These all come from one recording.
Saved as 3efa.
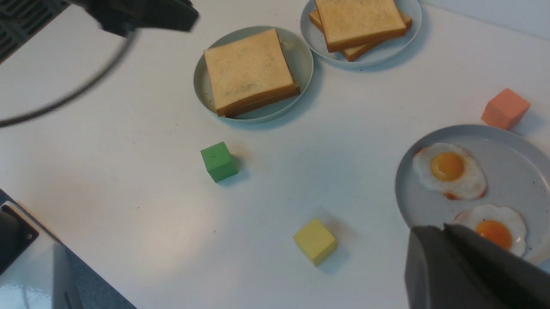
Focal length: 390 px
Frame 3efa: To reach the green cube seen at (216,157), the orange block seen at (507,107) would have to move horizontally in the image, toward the left.
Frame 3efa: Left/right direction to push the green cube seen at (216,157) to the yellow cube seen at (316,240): right.
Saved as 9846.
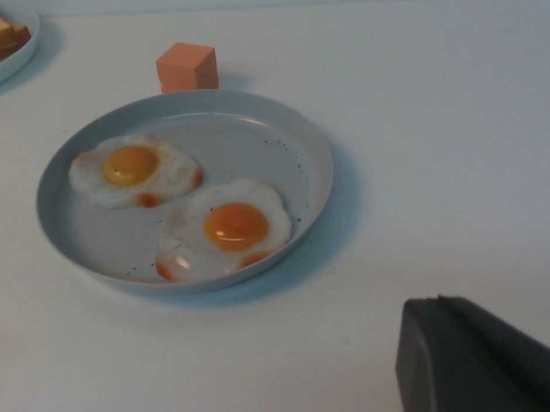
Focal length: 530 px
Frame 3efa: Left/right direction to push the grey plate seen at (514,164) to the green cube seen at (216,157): left.
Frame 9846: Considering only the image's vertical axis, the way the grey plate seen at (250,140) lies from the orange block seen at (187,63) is down.
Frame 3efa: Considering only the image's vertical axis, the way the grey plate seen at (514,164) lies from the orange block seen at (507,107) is down.
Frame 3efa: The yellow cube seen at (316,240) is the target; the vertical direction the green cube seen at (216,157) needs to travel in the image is down.
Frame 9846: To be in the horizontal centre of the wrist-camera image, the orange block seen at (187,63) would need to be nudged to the right.
